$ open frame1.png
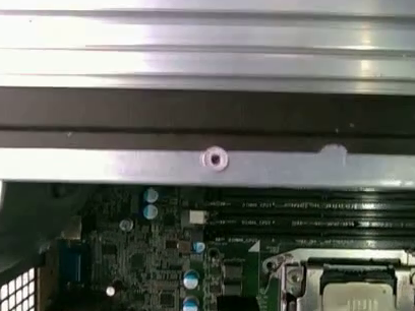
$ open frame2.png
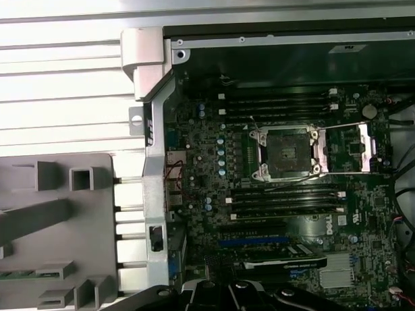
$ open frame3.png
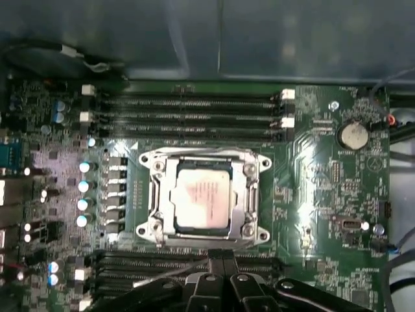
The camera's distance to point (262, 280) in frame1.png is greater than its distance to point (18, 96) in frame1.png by 14.9 centimeters.
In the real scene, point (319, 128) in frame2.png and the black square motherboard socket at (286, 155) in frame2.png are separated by 5.7 centimeters, point to point.
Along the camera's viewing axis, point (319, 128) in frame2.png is 36.2 centimeters out.
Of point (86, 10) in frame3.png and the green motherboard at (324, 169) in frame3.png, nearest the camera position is point (86, 10) in frame3.png.
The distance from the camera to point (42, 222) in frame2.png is 30.6 centimeters.
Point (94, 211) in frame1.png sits 22.7 centimeters from the camera.
